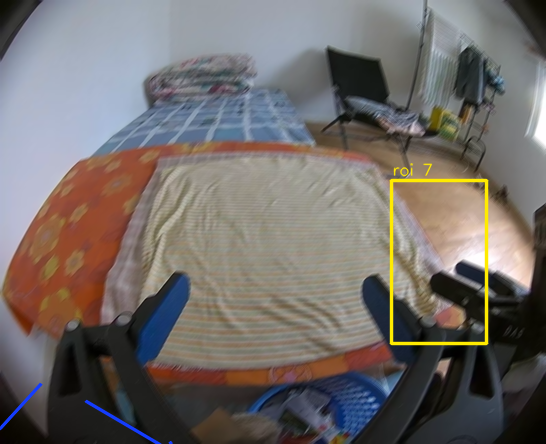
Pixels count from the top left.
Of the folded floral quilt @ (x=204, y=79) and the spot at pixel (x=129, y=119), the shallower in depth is the spot at pixel (x=129, y=119).
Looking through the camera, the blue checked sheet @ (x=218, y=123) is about eighty-six centimetres away.
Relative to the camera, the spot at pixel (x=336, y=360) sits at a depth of twenty-three centimetres.
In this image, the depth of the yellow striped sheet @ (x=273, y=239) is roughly thirty-six centimetres.
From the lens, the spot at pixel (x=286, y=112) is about one hundred four centimetres away.
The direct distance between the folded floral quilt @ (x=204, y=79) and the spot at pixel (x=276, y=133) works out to eighty-two centimetres.
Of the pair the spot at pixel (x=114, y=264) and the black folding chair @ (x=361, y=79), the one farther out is the black folding chair @ (x=361, y=79).
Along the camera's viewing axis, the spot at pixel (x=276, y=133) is seventy-nine centimetres out.
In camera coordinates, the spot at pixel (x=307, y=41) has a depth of one hundred thirty-two centimetres.
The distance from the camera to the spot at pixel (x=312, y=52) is one hundred thirty-nine centimetres.
